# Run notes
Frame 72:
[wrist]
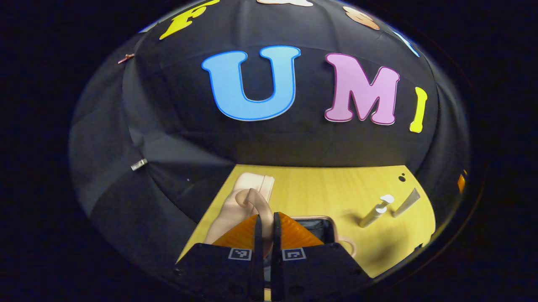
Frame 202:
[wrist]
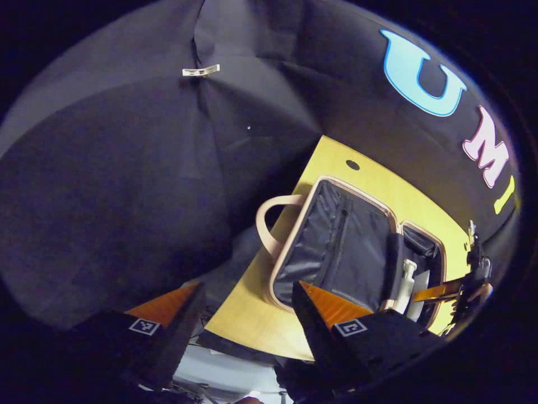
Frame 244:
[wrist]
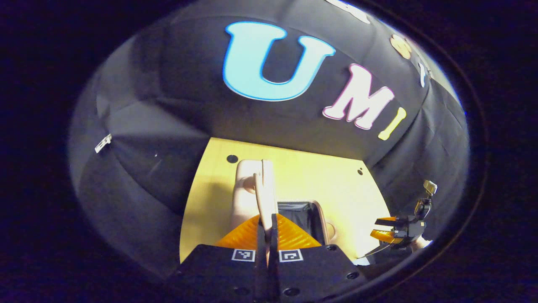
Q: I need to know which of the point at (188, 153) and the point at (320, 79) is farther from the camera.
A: point at (188, 153)
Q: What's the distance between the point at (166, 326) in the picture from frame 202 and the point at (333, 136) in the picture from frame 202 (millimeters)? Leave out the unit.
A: 725
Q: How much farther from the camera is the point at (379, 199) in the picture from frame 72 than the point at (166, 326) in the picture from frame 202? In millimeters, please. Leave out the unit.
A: 372
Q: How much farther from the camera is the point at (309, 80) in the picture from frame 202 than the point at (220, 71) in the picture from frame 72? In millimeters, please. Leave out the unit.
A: 70
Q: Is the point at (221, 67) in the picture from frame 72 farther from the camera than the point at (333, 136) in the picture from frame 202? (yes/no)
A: no
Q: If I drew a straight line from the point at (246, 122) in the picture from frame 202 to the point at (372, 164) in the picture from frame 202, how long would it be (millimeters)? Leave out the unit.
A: 506
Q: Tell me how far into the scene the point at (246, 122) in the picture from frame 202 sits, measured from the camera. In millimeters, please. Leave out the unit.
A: 524
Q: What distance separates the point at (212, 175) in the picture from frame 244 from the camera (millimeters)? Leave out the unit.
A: 549
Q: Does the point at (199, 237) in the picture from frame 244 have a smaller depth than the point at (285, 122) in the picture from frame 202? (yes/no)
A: yes
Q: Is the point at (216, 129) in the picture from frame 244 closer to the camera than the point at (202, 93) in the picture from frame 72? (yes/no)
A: no
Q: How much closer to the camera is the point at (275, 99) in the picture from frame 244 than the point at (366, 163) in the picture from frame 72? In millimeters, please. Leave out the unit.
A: 150
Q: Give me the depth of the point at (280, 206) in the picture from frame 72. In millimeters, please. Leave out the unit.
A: 497
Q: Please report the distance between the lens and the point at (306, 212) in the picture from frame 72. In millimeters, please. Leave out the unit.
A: 460
